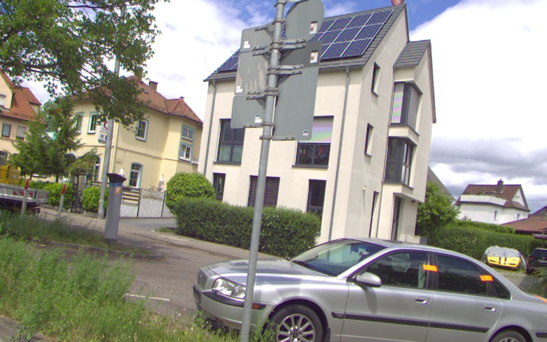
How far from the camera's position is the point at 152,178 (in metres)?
30.1

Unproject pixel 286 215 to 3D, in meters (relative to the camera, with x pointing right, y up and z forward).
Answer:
(0.48, -1.64, 16.42)

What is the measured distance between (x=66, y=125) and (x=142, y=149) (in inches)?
210

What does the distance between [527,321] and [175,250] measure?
11.4 metres

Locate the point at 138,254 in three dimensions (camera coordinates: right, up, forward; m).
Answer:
(-3.59, -2.11, 11.05)

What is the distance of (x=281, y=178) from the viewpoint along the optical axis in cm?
2034

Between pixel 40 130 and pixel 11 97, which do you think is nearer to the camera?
pixel 40 130

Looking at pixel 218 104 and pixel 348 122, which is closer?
pixel 348 122

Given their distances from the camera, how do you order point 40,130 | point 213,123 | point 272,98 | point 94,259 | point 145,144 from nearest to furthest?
1. point 272,98
2. point 94,259
3. point 213,123
4. point 40,130
5. point 145,144

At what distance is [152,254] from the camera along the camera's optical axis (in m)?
11.4

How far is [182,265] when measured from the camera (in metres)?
11.0

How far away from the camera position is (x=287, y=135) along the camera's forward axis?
3.92 m

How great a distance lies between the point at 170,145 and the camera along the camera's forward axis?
101 ft

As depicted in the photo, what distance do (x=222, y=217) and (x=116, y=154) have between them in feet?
41.9

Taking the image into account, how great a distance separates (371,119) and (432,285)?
15821 millimetres

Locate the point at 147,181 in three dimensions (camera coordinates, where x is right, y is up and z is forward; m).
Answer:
(-8.91, -0.72, 29.64)

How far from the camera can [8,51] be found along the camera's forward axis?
6.55 meters

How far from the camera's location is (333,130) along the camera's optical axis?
19399 mm

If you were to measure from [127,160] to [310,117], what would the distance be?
2629 cm

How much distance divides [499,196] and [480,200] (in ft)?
9.21

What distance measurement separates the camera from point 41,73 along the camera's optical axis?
11.9m

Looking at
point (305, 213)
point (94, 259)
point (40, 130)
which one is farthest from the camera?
point (40, 130)
